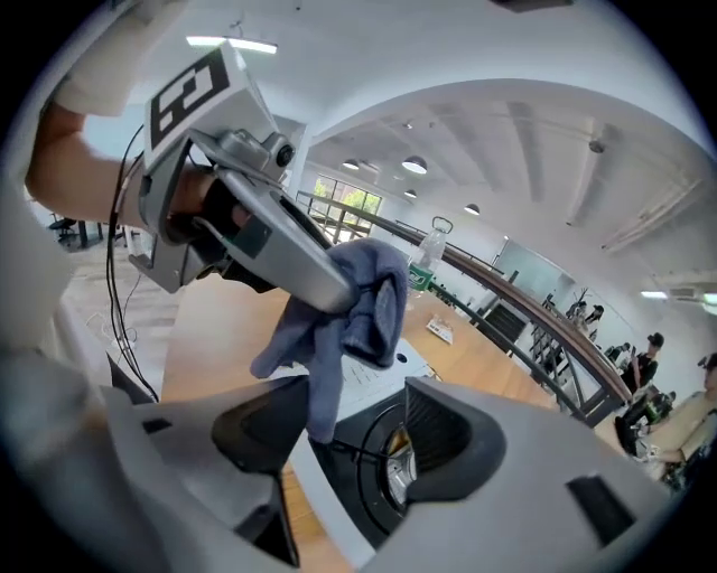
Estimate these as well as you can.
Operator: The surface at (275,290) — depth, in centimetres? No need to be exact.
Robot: 47 cm.
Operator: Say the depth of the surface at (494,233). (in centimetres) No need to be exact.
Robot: 459 cm.
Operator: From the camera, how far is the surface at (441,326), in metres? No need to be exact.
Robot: 0.55 m.
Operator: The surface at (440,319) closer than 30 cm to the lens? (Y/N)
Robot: N.
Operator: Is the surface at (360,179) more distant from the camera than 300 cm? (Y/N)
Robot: Y.
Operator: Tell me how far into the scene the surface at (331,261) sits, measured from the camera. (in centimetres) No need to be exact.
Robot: 11 cm.
